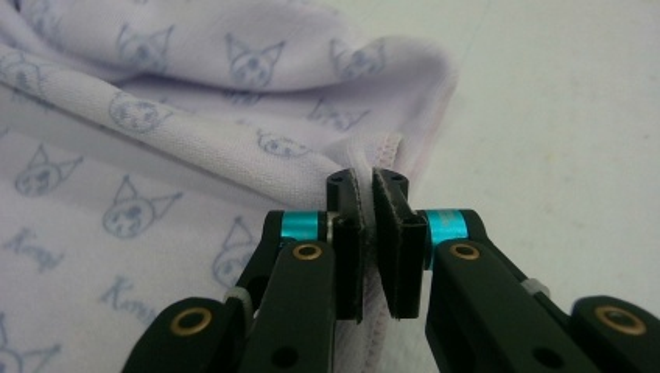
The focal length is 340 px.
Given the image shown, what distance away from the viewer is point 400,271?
77mm

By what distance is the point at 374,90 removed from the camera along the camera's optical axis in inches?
6.31

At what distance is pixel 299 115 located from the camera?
0.534 ft

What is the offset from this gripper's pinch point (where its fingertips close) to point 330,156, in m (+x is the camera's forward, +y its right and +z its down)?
(0.018, -0.008, -0.018)

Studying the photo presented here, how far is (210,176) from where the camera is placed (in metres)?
0.13

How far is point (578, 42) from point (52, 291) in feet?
0.96

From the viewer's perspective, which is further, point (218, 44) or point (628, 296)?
point (218, 44)

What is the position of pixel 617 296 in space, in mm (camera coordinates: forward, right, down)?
(117, 100, 38)

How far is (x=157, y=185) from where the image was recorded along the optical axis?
131 mm

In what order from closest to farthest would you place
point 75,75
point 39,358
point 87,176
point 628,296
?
point 39,358 → point 628,296 → point 87,176 → point 75,75

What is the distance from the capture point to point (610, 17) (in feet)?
0.76

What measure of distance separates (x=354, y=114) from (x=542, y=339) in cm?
12.4

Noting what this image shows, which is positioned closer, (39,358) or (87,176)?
(39,358)

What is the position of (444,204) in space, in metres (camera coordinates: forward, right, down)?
(0.140, 0.048, 0.008)

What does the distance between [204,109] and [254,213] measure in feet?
0.26

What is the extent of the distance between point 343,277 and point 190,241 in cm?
5.8

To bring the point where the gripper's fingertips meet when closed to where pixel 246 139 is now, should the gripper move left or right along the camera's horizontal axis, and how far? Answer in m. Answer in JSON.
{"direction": "left", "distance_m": 0.041}

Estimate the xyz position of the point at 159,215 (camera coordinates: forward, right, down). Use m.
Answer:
(0.120, -0.061, 0.010)

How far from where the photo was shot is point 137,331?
9.2 cm

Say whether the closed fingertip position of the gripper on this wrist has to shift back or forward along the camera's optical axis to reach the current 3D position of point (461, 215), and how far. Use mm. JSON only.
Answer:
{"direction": "back", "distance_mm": 31}

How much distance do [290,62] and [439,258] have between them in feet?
0.42

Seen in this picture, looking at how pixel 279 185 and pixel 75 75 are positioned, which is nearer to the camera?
pixel 279 185

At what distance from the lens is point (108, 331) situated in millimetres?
93

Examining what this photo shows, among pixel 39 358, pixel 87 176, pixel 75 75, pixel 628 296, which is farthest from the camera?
pixel 75 75

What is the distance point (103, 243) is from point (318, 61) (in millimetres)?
115

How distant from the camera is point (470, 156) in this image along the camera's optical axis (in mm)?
156

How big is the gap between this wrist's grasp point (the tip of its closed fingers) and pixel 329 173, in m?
0.01
